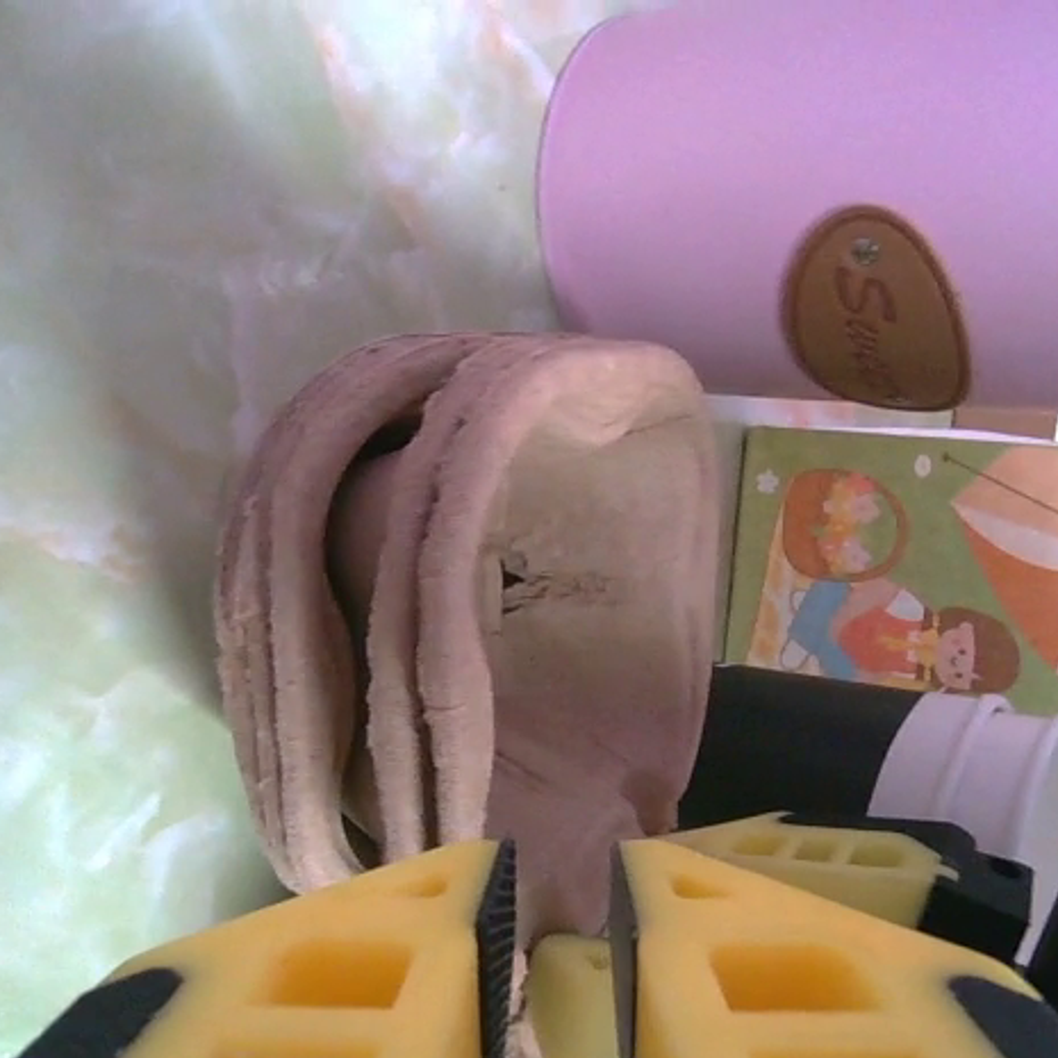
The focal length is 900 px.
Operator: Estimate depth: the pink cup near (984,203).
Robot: 16.5 centimeters
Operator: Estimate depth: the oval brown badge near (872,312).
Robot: 18.9 centimeters
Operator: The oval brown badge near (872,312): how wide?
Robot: 3.9 centimeters
